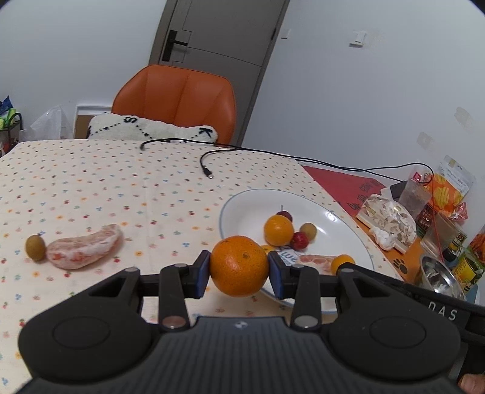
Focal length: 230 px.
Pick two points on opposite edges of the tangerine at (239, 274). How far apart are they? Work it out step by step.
Real size ≈ 3.9 cm
Edges: (239, 235), (239, 297)
Apparent size = 297 - 235 = 62 px
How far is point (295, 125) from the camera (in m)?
1.291
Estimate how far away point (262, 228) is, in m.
0.294
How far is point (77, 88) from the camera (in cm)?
110.1
